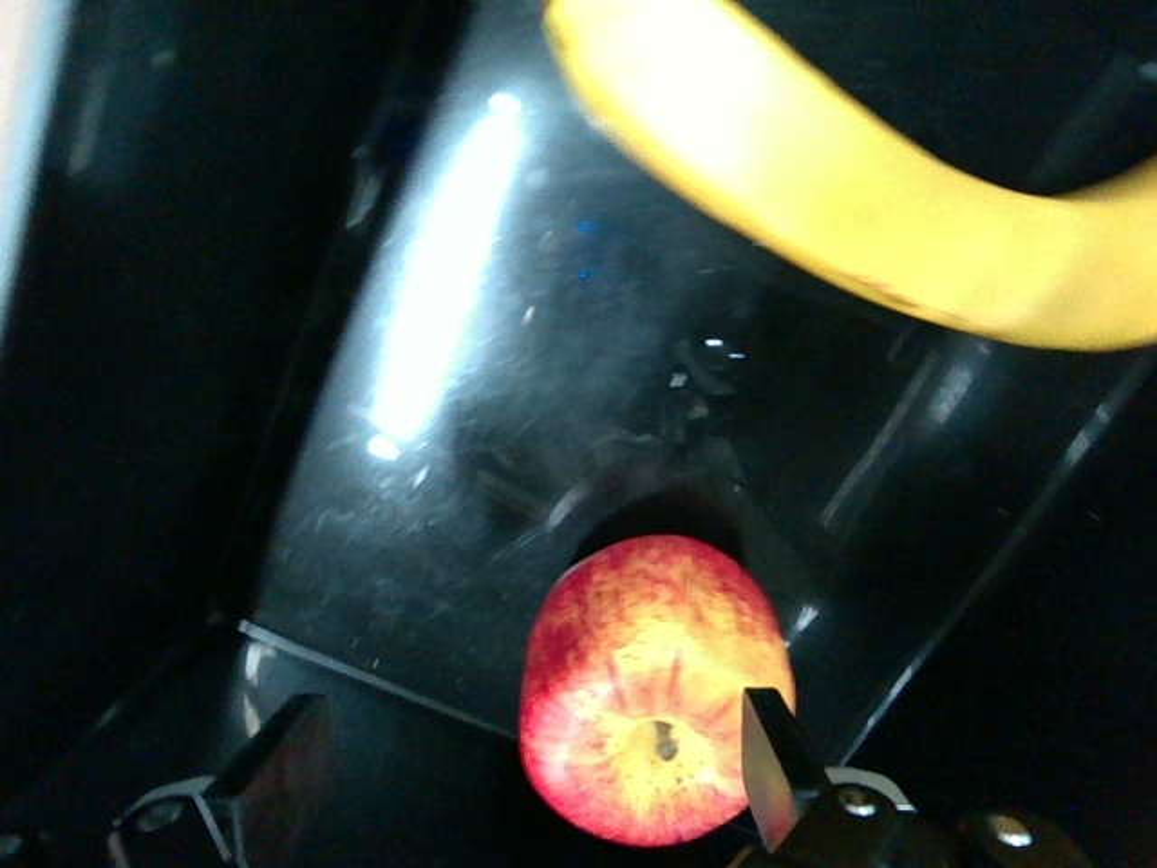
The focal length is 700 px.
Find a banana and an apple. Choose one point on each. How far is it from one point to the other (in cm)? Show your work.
Banana: at (705, 98), depth: about 14.4 cm
Apple: at (653, 633), depth: about 16.0 cm
Gap in the image plane: about 11.5 cm
Depth gap = 16.0 - 14.4 = 1.6 cm
Distance = sqrt(gap in the image plane^2 + depth gap^2) = sqrt(11.5^2 + 1.6^2) = 11.6 cm
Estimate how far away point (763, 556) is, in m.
0.216
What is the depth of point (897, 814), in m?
0.101
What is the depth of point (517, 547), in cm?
21.7
